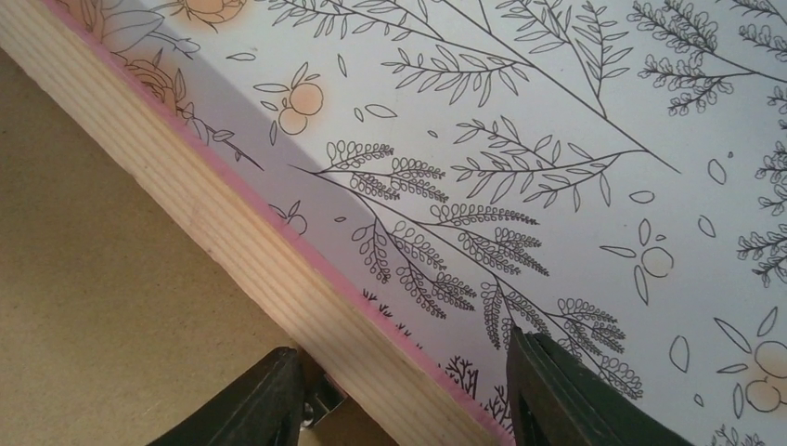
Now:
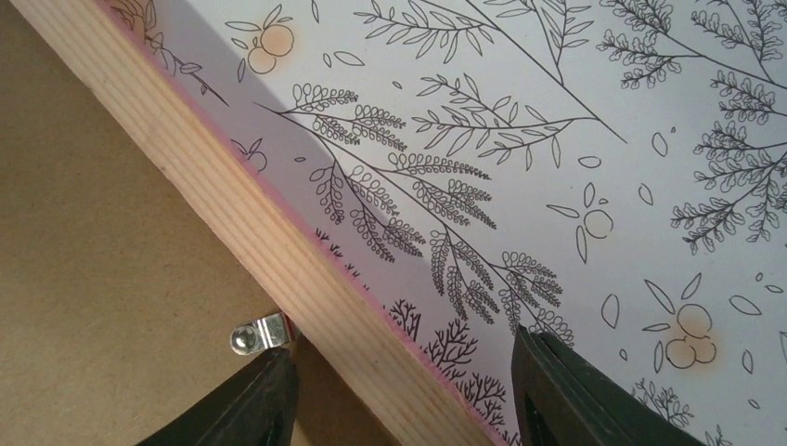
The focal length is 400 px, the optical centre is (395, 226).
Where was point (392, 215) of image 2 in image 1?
[439, 269]
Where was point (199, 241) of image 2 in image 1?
[248, 314]
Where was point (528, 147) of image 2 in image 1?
[575, 187]
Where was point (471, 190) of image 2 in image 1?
[519, 238]
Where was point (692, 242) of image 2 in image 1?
[763, 273]
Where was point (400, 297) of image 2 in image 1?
[455, 354]
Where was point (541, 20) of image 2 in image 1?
[577, 52]
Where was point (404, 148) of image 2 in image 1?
[445, 199]
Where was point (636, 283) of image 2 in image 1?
[705, 323]
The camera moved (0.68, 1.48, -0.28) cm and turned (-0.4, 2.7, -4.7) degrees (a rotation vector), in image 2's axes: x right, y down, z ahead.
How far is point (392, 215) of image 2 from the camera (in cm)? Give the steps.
Match in image 1: (439, 269)
Lens distortion: small
Corrected for the turn = (439, 269) rotated by (0.4, -2.7, 4.7) degrees = (416, 269)
Parallax in y = 269 - 215 = 54 px
Pixels from centre = 269 - 226 = 43 px
Depth = (focal length * move down - pixels from centre * move ahead) / parallax = (400 * 1.48 - 43 * (-0.28)) / 54 = (592 - (-12.04)) / 54 = 604.04 / 54 = 11.2 cm
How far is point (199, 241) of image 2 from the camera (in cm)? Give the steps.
Match in image 1: (248, 314)
Lens distortion: small
Corrected for the turn = (248, 314) rotated by (0.4, -2.7, 4.7) degrees = (220, 299)
Parallax in y = 299 - 241 = 58 px
Pixels from centre = 299 - 226 = 73 px
Depth = (focal length * move down - pixels from centre * move ahead) / parallax = (400 * 1.48 - 73 * (-0.28)) / 58 = (592 - (-20.44)) / 58 = 612.44 / 58 = 10.6 cm
